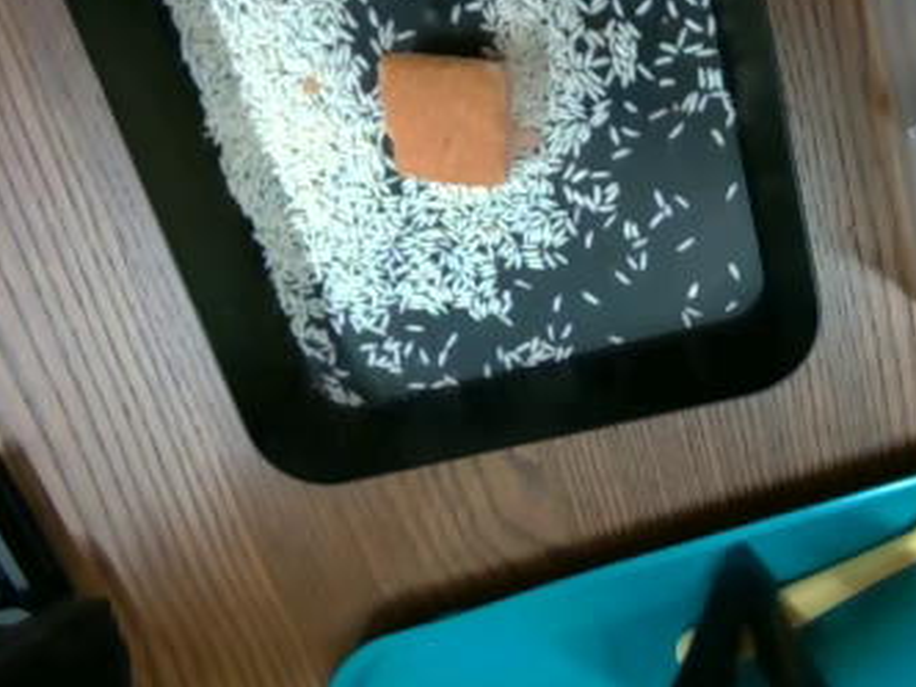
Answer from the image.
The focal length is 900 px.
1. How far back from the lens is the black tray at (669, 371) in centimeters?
30.7 centimeters
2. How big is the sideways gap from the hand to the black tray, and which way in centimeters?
right: 4.0 centimeters
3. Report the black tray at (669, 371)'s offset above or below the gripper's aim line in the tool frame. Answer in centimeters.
down: 7.6 centimeters
